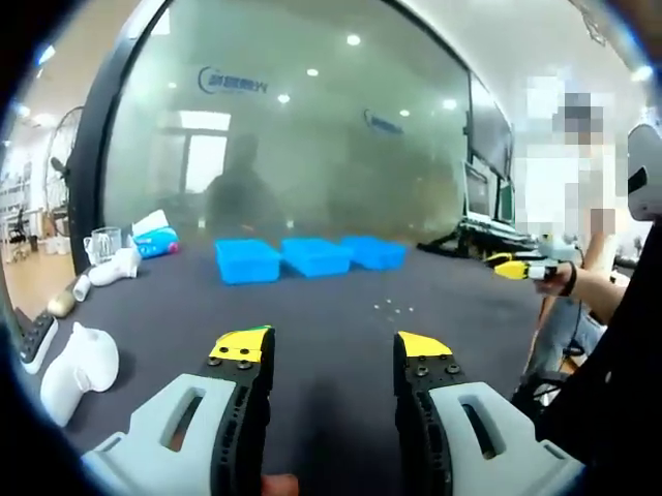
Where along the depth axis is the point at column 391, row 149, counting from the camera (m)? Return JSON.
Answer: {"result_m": 0.895}
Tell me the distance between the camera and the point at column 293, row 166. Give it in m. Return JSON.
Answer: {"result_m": 0.683}
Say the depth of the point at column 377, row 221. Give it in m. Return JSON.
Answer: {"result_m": 0.927}
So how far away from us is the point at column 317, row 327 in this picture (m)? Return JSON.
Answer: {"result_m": 0.268}
